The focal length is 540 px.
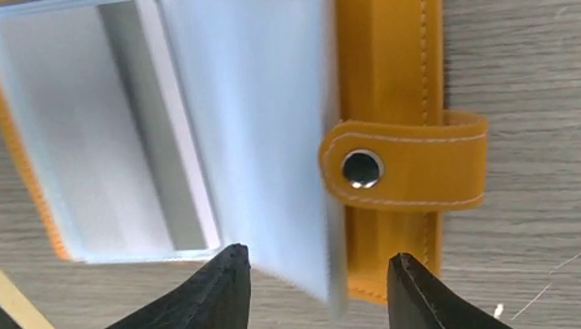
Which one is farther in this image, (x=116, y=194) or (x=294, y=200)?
(x=116, y=194)

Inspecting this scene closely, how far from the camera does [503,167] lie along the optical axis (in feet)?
0.536

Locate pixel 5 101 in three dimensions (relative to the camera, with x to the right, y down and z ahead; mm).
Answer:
(-96, -21, 192)

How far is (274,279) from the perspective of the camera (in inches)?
8.10

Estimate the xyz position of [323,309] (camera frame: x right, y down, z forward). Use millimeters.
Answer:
(13, 56, 206)

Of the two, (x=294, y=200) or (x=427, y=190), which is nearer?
(x=427, y=190)

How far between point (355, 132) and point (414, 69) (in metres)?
0.032

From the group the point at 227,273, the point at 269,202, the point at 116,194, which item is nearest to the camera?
the point at 227,273

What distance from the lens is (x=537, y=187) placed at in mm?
163

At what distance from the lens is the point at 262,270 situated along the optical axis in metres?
0.188

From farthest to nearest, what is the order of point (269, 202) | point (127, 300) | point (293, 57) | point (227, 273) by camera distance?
1. point (127, 300)
2. point (269, 202)
3. point (293, 57)
4. point (227, 273)

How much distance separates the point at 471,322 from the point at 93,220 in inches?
5.96

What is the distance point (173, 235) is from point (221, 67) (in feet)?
0.223

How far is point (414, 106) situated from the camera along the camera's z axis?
145 mm

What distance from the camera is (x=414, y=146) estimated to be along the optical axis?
0.125 m

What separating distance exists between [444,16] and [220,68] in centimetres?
6.5

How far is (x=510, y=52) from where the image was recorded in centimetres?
15.0

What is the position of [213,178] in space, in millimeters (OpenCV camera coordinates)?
(-25, 5, 180)

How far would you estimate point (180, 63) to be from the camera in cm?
16.6

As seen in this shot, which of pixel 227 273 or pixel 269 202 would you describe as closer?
pixel 227 273

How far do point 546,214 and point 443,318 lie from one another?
0.092m

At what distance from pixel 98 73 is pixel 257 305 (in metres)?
0.104

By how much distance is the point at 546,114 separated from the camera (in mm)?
154
